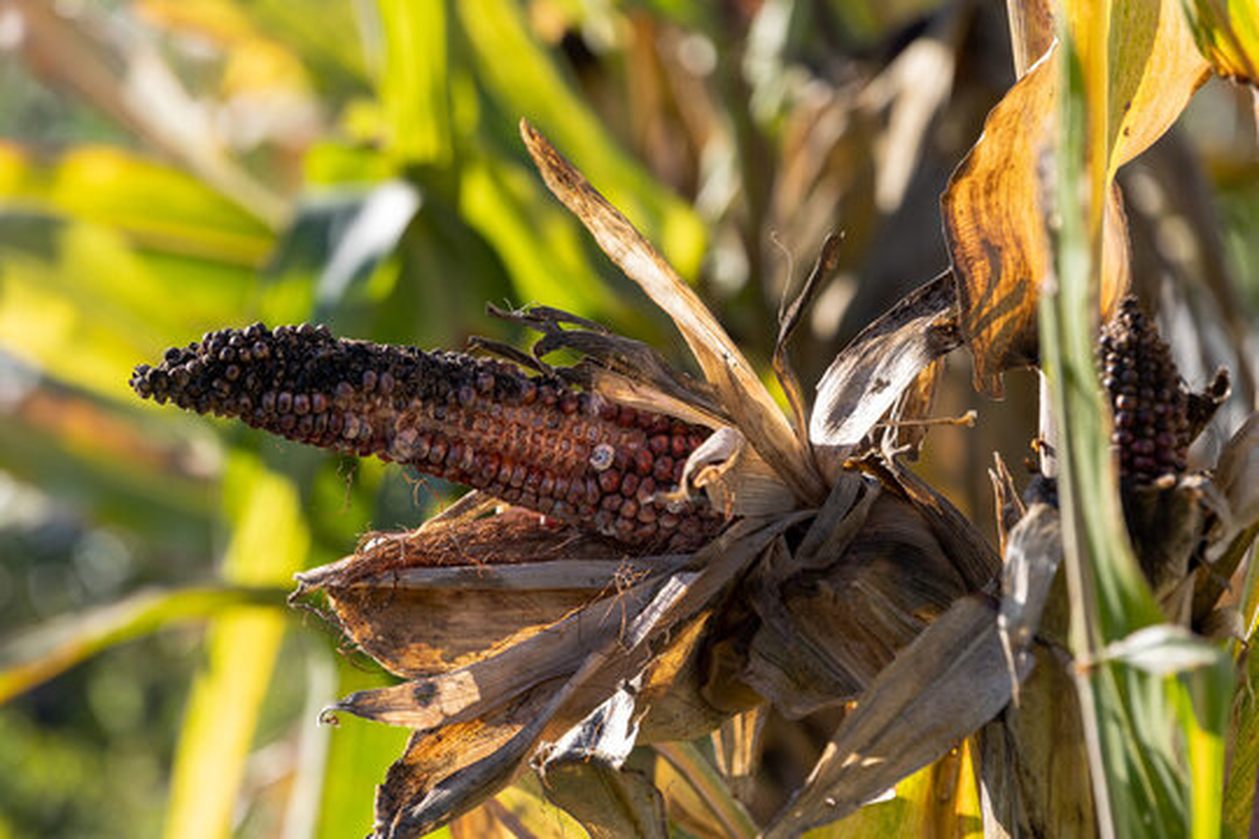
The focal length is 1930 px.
Determine the physical width of the dried husk seen at (467, 586). 0.040 m
Length of the curled dry leaf seen at (684, 315)? 0.133 m
Hey, how wide's the sunlit leaf seen at (1013, 229)? 0.049 m
What depth would a depth sensor at the camera report for the rotten corn cob seen at (448, 422)? 0.506 m
